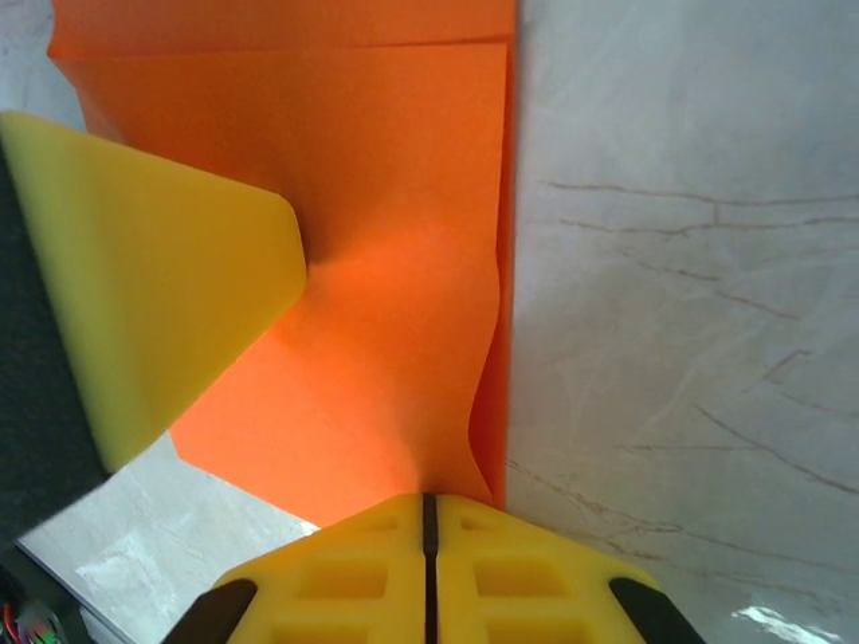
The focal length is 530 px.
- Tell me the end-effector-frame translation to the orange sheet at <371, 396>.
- The gripper should go 10 mm to the left, 22 mm up and 7 mm forward.
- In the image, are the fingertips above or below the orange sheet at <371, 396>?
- The fingertips appear below the orange sheet at <371, 396> in the image.
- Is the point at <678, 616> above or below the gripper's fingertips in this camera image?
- In the camera image, the point at <678, 616> is below the gripper's fingertips.
